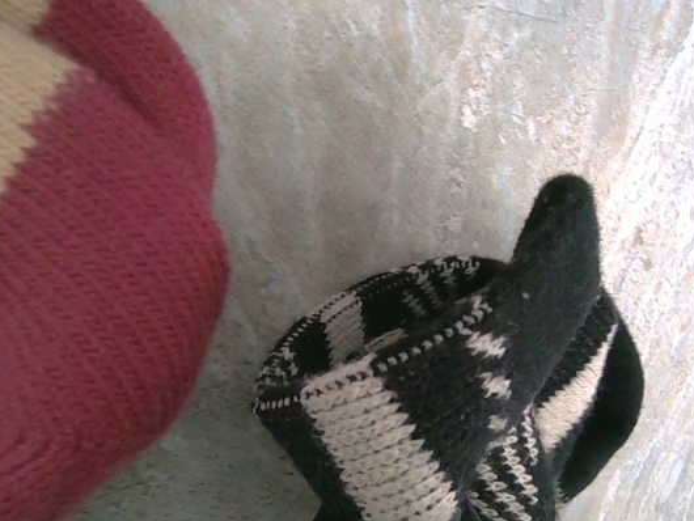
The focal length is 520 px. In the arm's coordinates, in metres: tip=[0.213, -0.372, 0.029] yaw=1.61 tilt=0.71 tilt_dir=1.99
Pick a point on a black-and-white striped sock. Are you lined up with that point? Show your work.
Black-and-white striped sock: pixel (401, 407)
Going straight down, the gripper lands at: (326, 446)
Gap right in the image ≈ -0.017 m, ignoring height (the point only appears right of the landing spot because of the viewpoint)
Gap up in the image ≈ 0.029 m
Image right, in the arm's axes = (cos(yaw), sin(yaw)) = (cos(1.61), sin(1.61)) = (-0.039, 0.999)
Image up, in the arm's axes = (-sin(yaw), cos(yaw)) = (-0.999, -0.039)
Move = gap right * image right + gap up * image up = -0.017 * (-0.039, 0.999) + 0.029 * (-0.999, -0.039) = (-0.028, -0.018) m
Goal = tip + move = (0.213, -0.372) + (-0.028, -0.018) = (0.185, -0.390) m
Distance to move = sqrt((-0.028)^2 + (-0.018)^2) = 0.033 m
Lined up (within 0.02 m)? 0.033 >= 0.02, so no
